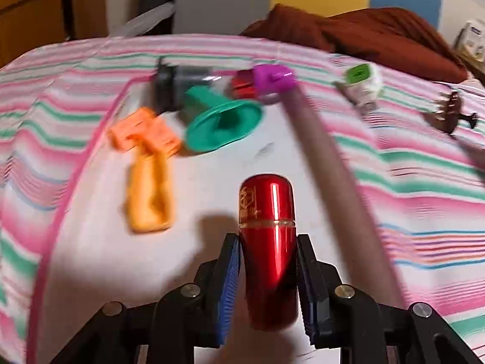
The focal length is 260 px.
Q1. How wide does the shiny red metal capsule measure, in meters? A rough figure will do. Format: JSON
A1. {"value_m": 0.02}

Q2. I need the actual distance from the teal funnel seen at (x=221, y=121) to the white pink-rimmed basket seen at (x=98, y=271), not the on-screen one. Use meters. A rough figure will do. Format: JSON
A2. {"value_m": 0.15}

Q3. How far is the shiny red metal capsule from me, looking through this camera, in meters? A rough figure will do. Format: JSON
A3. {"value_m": 0.10}

